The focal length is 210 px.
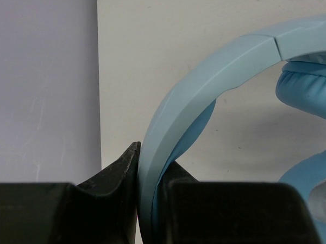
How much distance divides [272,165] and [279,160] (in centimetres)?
1.2

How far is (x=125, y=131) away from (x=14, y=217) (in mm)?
466

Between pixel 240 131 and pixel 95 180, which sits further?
pixel 240 131

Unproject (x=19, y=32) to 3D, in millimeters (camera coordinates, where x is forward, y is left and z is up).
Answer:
(427, 295, 183)

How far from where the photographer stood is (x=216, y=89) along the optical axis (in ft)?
0.26

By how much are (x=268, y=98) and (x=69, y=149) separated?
43.4 cm

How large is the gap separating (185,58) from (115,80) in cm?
19.1

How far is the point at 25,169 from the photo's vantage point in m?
0.42

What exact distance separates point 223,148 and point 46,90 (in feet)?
1.29

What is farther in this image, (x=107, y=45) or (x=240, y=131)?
(x=107, y=45)

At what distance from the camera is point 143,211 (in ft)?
0.30

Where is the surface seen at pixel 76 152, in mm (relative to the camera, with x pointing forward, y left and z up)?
(517, 212, -75)

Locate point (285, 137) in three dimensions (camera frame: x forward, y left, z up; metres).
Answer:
(0.311, -0.178, -0.023)

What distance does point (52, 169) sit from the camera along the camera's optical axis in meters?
0.47

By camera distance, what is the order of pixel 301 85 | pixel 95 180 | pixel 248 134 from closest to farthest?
pixel 95 180
pixel 301 85
pixel 248 134

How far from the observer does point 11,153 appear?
0.40 meters

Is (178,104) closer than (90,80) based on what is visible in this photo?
Yes

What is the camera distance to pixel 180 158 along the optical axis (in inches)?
16.06

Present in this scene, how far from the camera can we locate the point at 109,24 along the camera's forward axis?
1.754 feet

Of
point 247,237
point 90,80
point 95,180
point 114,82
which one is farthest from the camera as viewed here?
point 90,80

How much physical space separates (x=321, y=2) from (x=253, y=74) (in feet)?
1.03

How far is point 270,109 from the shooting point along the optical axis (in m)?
0.32

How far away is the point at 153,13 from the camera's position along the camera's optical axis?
1.497 ft
